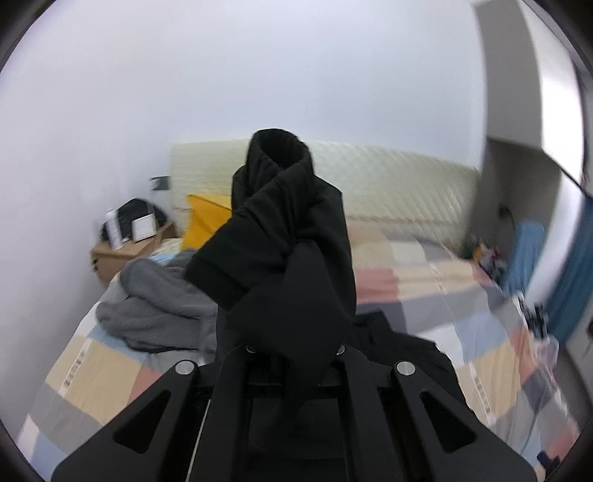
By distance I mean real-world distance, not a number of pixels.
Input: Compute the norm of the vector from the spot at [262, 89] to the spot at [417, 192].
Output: About 0.929 m
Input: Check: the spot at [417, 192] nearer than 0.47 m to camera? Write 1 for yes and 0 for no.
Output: 0
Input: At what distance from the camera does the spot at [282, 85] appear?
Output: About 0.917 m
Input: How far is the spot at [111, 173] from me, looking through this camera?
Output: About 1.013 m
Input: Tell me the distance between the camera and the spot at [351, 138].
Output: About 1.009 m
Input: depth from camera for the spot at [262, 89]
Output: About 0.928 m
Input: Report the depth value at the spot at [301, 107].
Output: About 0.960 m
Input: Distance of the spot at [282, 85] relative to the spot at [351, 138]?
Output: About 0.433 m
